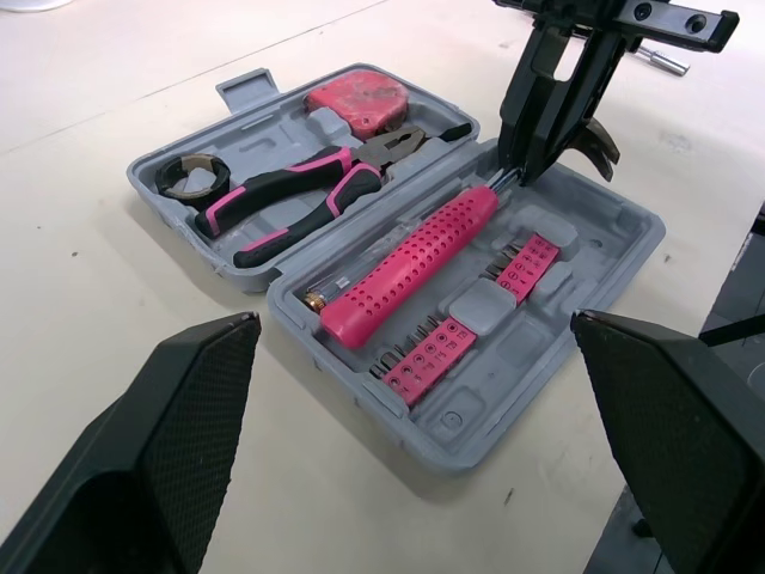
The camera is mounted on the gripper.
Query: How wide do my fingers need to spread to hold the pink handle at (352, 317) in mm? Roughly is fine.
Result: 21 mm
